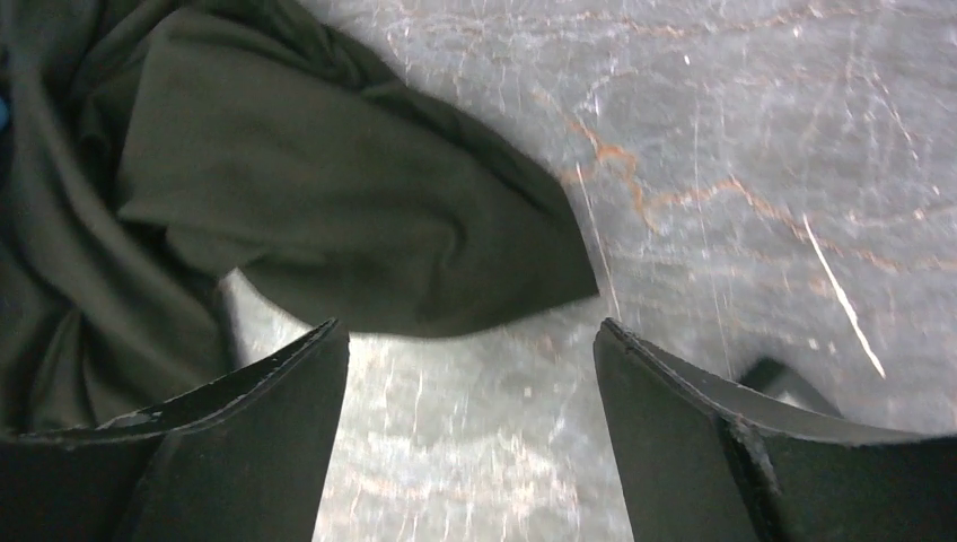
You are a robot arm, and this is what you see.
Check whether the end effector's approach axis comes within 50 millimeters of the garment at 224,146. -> Nope.
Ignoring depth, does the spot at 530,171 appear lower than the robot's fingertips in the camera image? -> Nope.
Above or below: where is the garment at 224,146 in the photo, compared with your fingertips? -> Above.
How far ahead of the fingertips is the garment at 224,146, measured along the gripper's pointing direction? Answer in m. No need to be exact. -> 0.07 meters.
